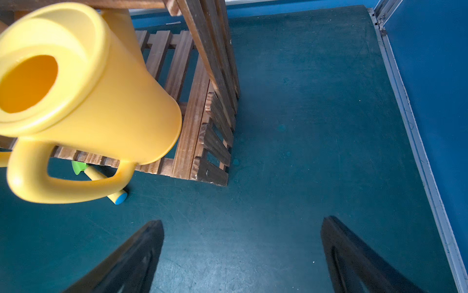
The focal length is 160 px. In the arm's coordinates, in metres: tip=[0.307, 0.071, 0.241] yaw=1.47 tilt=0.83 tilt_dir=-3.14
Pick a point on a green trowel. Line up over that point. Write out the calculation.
Green trowel: at (78, 167)
Spot straight below the gripper: (250, 216)
Error right in the picture ~ -0.376 m
Error up in the picture ~ 0.090 m
Picture right, in the arm's axes = (cos(yaw), sin(yaw)) = (cos(1.47), sin(1.47)) = (0.101, 0.995)
Picture up, in the arm's axes = (-sin(yaw), cos(yaw)) = (-0.995, 0.101)
Move = error right * picture right + error up * picture up = -0.376 * (0.101, 0.995) + 0.090 * (-0.995, 0.101) = (-0.128, -0.365) m
Goal = tip + move = (0.307, 0.071) + (-0.128, -0.365) = (0.179, -0.294) m
Distance to move = sqrt((-0.128)**2 + (-0.365)**2) = 0.387 m
Lined up already (within 0.02 m)? 0.387 >= 0.02, so no
